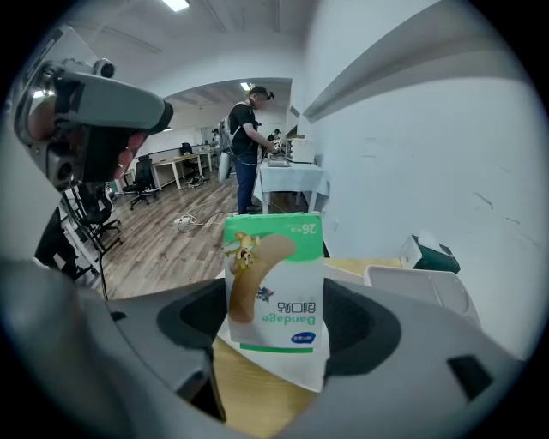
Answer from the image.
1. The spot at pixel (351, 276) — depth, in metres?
0.173 metres
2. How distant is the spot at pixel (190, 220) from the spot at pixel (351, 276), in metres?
1.920 metres
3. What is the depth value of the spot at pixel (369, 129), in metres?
0.556 metres
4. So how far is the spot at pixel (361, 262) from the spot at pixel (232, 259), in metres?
0.309 metres
